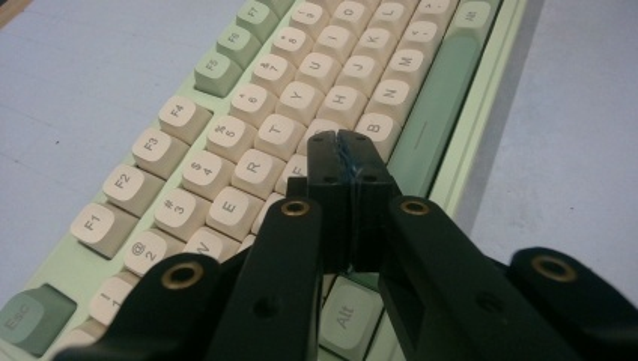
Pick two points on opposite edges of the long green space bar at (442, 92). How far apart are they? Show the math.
Real size ≈ 1.8 cm
Opposite edges: (423, 85), (464, 101)
Size in pixels = √((464 - 423)² + (101 - 85)²) = 44 px
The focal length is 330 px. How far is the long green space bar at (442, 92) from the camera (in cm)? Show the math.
Distance = focal length × real size / size in pixels = 330 × 1.8 / 44 = 13.5 cm
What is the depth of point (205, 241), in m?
0.120
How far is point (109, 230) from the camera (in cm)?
12.5
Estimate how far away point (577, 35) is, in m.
0.167
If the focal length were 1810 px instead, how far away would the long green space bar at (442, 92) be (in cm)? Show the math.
Distance = focal length × real size / size in pixels = 1810 × 1.8 / 44 = 74.0 cm
